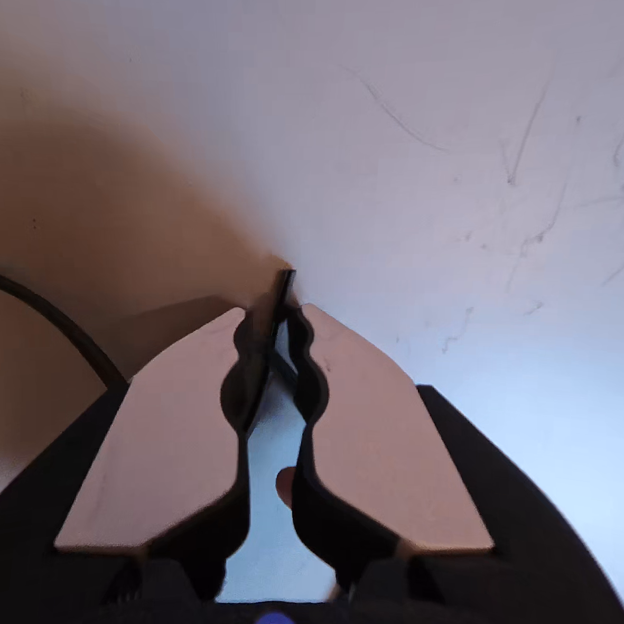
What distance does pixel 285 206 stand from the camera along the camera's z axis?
138mm

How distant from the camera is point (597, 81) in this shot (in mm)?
136

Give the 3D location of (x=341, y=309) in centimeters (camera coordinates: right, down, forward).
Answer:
(0.9, 0.0, 14.6)

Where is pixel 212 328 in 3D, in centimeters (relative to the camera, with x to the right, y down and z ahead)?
(-2.8, 0.5, 11.2)

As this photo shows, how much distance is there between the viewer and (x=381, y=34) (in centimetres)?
13.0

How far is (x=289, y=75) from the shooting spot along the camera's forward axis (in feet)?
0.427

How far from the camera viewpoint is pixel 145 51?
126mm

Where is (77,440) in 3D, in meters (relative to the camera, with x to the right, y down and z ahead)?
(-0.045, 0.025, 0.076)

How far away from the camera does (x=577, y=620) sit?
0.181 feet

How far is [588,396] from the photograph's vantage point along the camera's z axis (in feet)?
0.518

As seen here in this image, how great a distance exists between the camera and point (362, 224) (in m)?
0.141

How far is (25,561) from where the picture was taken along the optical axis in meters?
0.055
